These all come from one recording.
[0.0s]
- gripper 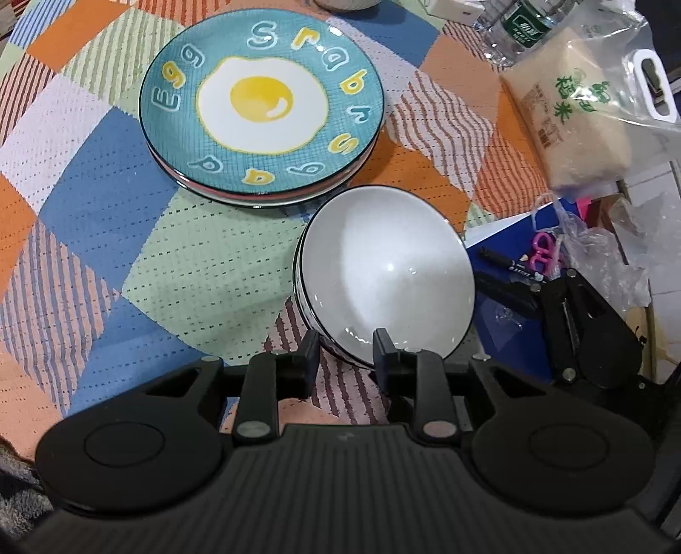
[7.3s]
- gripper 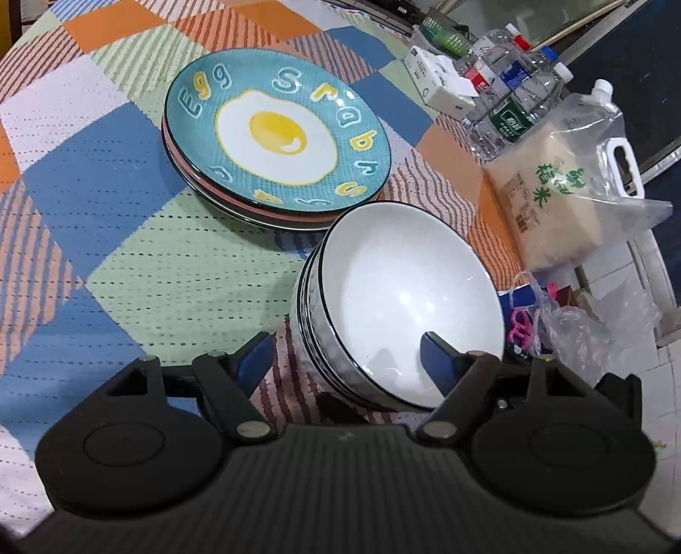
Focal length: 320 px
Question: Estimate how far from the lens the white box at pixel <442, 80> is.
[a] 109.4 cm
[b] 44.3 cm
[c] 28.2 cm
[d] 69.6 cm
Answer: [b]

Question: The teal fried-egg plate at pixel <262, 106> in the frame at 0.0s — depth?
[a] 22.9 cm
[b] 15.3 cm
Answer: [a]

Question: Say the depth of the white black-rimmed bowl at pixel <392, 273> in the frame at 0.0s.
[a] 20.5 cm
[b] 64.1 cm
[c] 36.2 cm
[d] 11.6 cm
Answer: [a]

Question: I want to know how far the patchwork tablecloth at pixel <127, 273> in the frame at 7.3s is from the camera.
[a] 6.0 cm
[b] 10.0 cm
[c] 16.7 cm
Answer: [c]

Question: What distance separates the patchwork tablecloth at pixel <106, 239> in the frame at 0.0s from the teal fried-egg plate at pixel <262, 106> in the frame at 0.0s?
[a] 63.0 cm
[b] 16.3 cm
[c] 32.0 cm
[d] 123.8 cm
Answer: [b]

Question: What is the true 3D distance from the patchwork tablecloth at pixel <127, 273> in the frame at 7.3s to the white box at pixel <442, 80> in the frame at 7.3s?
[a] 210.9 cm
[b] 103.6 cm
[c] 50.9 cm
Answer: [c]

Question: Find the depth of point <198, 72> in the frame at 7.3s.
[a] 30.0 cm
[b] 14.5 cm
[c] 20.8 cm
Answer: [c]

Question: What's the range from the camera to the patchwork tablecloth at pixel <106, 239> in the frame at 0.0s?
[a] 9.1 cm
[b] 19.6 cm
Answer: [b]

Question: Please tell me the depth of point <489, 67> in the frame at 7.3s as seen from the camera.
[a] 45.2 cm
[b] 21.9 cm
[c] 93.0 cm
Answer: [a]

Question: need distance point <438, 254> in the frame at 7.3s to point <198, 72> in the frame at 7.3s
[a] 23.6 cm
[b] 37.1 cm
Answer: [a]

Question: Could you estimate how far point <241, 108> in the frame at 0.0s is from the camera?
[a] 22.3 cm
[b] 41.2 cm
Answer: [a]

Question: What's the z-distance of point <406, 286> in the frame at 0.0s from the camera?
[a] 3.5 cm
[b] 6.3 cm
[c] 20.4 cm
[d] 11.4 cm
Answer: [c]

